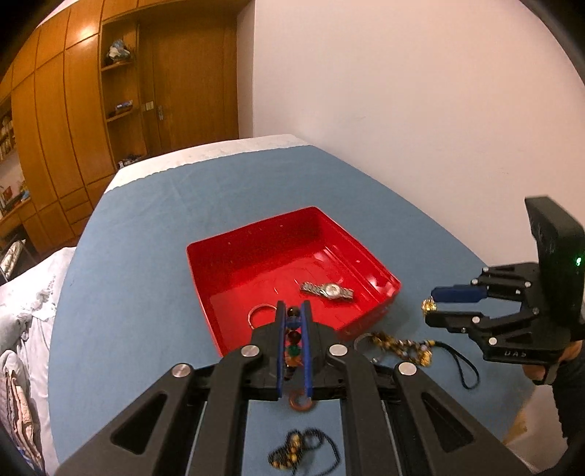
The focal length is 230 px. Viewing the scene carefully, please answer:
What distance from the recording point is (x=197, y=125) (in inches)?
81.34

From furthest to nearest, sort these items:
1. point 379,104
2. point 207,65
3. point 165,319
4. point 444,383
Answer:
point 207,65
point 379,104
point 165,319
point 444,383

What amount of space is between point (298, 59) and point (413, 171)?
91.9 cm

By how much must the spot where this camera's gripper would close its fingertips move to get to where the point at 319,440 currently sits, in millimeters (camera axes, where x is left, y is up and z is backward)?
(-32, -186, -55)

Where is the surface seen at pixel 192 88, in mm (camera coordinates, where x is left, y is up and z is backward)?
(1048, 1684, -1767)

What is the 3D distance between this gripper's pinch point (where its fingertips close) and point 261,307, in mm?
212

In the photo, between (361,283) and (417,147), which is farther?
(417,147)

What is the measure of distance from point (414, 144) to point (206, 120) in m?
2.287

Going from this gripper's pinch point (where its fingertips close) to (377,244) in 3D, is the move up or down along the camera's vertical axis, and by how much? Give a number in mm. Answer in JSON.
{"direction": "up", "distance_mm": 42}

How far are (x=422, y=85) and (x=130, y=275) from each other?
35.23 inches

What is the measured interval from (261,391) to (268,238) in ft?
1.166

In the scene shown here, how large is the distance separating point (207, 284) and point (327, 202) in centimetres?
37.2

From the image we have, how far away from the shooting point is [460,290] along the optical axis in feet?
0.558

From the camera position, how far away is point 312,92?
0.939m

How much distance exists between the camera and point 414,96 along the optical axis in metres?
0.499

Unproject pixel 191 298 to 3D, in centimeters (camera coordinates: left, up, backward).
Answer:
(16.4, -8.2, -33.3)

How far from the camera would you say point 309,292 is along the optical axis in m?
0.350

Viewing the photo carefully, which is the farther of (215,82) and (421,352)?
(215,82)

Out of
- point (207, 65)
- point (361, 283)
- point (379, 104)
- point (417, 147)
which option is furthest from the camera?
point (207, 65)

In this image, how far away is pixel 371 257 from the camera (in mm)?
332

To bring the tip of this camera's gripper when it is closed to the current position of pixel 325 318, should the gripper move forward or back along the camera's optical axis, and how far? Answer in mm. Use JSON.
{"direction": "forward", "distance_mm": 190}

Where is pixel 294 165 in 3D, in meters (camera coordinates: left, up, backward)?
(-0.010, 0.300, -0.783)

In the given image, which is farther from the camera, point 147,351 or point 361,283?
point 361,283

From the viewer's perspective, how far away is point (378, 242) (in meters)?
0.458

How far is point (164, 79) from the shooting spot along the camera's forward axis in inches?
60.60

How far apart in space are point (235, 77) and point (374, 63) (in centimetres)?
202.4

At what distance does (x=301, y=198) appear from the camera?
587mm
